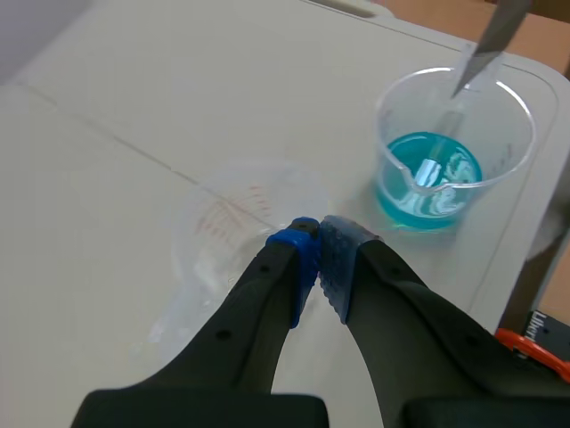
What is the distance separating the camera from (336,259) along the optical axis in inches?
4.16

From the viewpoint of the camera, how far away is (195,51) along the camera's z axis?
0.385 m

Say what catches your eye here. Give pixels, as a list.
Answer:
- empty beaker (246,209)

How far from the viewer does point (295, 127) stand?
0.329 meters

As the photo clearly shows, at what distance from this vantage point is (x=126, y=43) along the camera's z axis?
403 millimetres

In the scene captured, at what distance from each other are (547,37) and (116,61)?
0.716 meters

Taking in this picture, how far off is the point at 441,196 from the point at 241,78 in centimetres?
24.2

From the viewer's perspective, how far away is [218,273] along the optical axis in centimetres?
27.9

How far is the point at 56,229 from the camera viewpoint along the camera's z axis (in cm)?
31.3

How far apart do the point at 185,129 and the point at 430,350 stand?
327mm

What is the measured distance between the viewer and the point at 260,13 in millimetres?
400

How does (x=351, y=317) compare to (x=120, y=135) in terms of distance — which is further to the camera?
(x=120, y=135)

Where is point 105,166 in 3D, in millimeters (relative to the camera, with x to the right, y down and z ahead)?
(-175, -53, 335)

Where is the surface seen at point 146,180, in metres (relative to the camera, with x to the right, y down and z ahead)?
(-0.131, -0.038, 0.323)

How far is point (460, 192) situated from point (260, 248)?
151 millimetres

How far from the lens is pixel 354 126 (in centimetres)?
32.2

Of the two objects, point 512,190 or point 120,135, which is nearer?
point 512,190

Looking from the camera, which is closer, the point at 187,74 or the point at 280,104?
the point at 280,104
